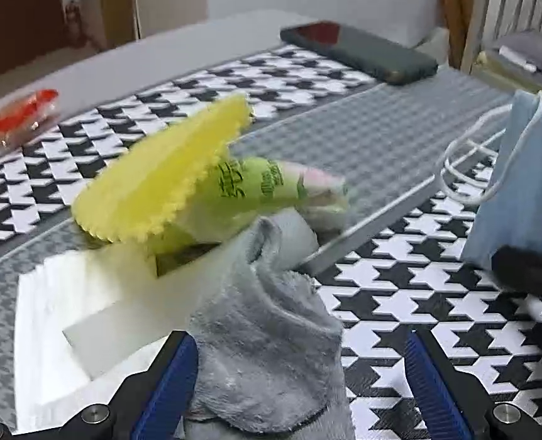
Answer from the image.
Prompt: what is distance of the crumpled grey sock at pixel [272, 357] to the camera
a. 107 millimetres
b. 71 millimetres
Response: a

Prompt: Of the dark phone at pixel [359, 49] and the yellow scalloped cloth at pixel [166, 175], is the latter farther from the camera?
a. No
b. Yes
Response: a

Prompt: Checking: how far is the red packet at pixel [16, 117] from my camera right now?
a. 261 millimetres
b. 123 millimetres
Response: a

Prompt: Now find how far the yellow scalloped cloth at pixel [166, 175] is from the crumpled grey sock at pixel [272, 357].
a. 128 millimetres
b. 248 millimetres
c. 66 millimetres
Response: c

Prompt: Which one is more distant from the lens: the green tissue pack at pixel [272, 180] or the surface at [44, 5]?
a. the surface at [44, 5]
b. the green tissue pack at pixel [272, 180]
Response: a

